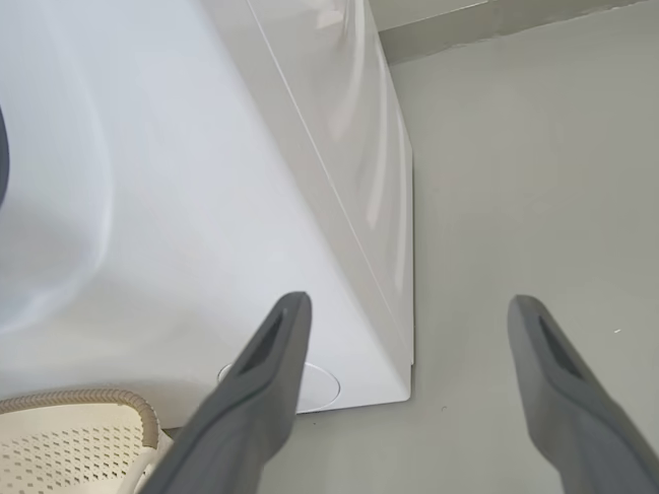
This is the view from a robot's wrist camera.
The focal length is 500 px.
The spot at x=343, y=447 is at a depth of 49 centimetres.
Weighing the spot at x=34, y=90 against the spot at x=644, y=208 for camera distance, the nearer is the spot at x=34, y=90.
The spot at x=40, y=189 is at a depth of 33 centimetres.
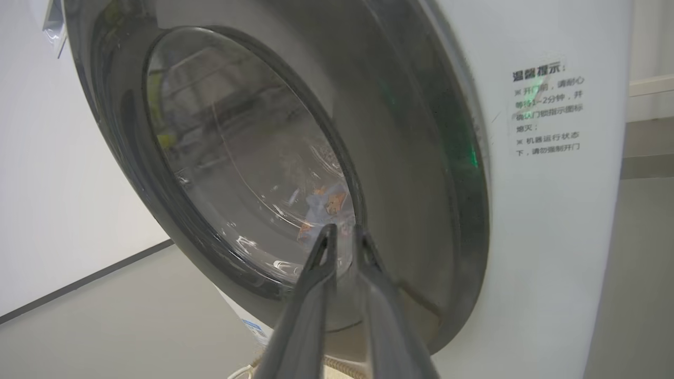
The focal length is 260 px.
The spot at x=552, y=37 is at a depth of 12 centimetres.
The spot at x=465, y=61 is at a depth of 14 centimetres.
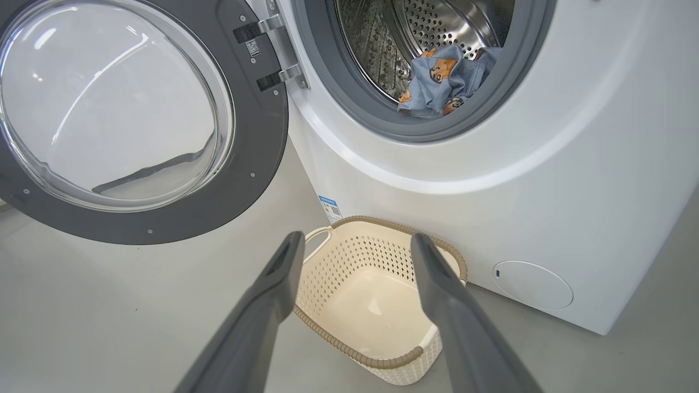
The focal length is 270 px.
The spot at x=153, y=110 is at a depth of 36 centimetres.
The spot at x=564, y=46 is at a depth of 22 centimetres.
